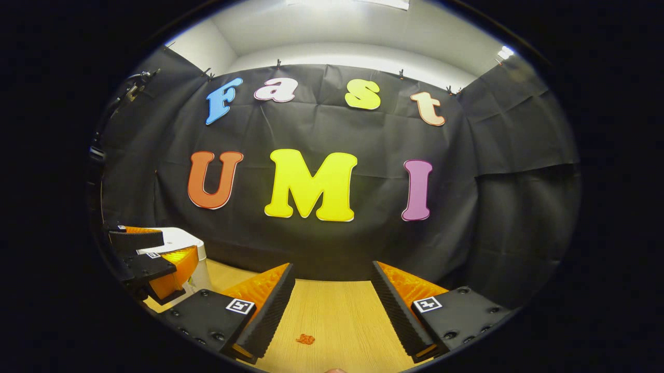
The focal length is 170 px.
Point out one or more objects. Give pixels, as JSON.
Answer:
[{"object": "bin", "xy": [174, 235]}, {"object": "small orange crumpled scrap", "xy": [305, 339]}]

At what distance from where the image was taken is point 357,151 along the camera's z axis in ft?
2.322

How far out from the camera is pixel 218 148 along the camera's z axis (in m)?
0.664

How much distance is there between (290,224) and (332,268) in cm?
30.4

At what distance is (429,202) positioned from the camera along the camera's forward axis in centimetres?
69.9

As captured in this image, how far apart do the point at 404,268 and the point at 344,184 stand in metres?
0.574

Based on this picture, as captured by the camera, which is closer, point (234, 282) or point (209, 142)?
point (234, 282)

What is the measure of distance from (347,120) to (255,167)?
0.501 metres

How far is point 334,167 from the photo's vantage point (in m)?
0.690

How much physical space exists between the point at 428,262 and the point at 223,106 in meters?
1.506

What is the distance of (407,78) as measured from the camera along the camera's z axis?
854mm

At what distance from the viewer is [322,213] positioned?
2.212 feet

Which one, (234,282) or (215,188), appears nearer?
(234,282)

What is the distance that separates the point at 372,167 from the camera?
0.700m

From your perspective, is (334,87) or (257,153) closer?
(257,153)

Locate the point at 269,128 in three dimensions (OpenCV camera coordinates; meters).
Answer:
(-0.299, -0.337, 0.682)

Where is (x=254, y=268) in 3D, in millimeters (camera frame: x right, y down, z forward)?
(-380, 420, 654)

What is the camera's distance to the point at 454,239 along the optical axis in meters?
0.684
